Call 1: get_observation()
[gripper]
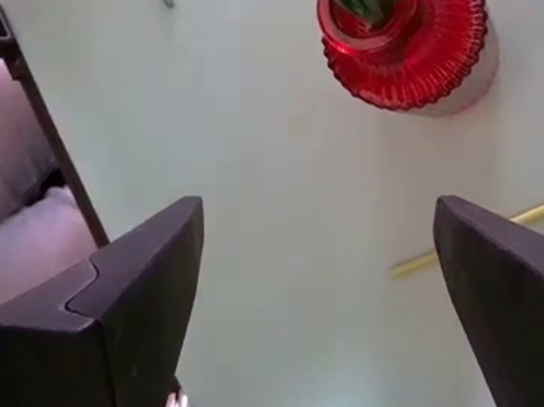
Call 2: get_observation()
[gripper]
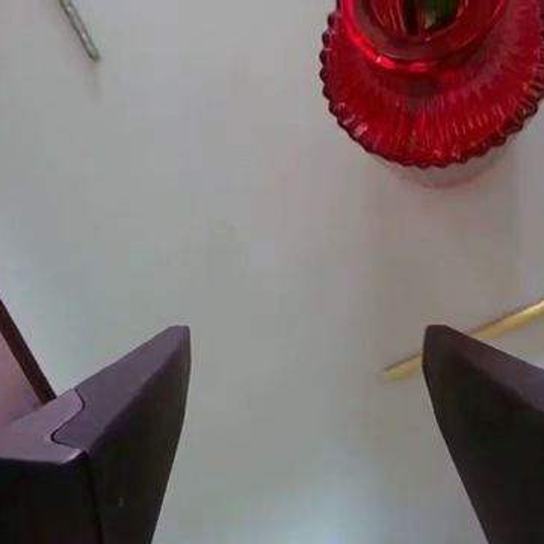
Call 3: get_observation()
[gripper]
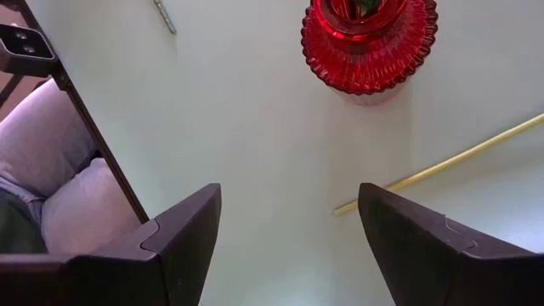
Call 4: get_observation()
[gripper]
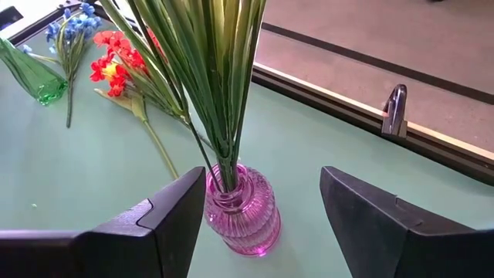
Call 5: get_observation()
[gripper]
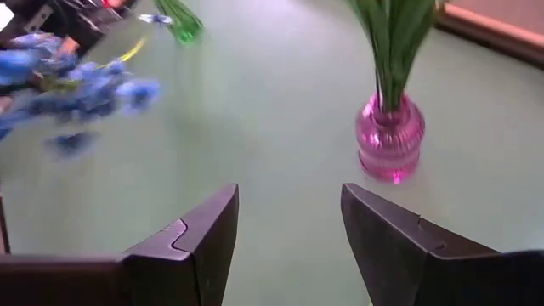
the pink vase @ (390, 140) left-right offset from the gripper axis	Right: 9.3 cm
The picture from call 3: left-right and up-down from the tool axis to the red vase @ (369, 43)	Right: 2.5 cm; up: 5.7 cm
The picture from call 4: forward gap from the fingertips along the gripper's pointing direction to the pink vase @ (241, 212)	5.6 cm
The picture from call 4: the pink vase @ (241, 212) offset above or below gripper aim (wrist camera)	Down: 6.1 cm
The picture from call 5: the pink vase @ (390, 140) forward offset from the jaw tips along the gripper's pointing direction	13.0 cm
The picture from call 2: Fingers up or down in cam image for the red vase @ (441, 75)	Up
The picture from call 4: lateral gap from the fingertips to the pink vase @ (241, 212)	Left: 1.4 cm
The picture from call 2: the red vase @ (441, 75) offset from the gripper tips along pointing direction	1.0 cm
